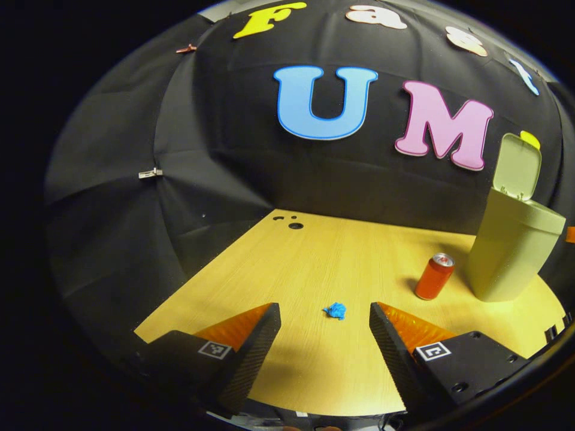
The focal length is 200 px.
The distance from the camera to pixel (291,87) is 50 cm.
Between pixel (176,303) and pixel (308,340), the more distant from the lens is pixel (176,303).
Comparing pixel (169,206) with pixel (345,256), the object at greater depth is pixel (169,206).
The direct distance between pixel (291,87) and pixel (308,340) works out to 74 cm.
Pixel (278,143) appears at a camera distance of 63 cm.
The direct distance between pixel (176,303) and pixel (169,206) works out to 45 cm.
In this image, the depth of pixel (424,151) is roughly 47 cm.
